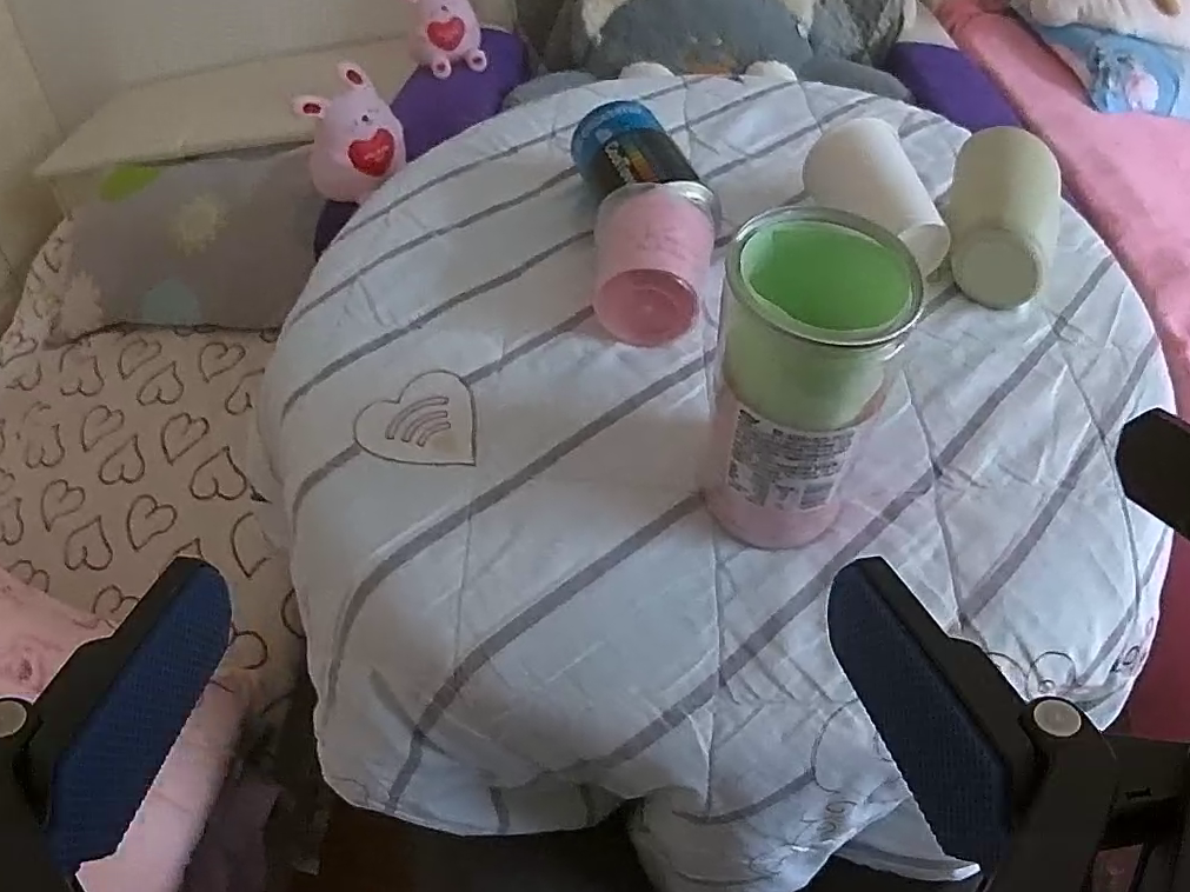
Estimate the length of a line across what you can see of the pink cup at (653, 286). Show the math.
Real size ≈ 8.8 cm
Endpoints: (652, 345), (656, 185)
Apparent size = √((656 - 652)² + (345 - 185)²) = 160 px
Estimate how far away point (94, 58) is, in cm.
155.5
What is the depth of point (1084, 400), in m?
0.308
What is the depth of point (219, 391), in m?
1.030
